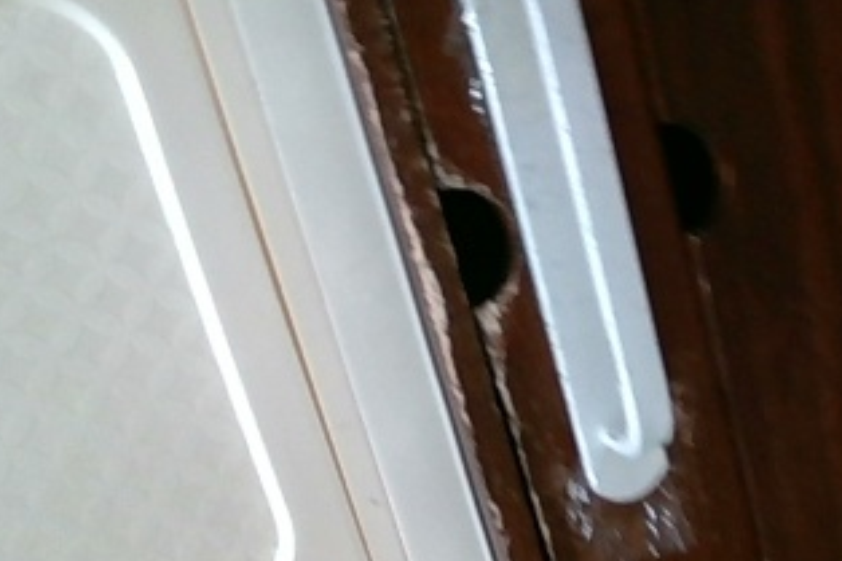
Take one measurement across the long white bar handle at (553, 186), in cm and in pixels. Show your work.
Real size ≈ 3.6 cm
Edge pixels: (511, 198), (617, 170)
Size in the image = √((617 - 511)² + (198 - 170)²) = 110 px
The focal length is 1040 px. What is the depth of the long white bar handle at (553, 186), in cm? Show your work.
Distance = focal length · real size / size in the image = 1040 · 3.6 / 110 = 34.0 cm
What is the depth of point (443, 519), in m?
0.36
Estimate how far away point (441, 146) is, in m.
0.33
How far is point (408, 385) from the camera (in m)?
0.35
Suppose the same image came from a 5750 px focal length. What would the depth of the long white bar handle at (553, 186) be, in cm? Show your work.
Distance = focal length · real size / size in the image = 5750 · 3.6 / 110 = 188.2 cm
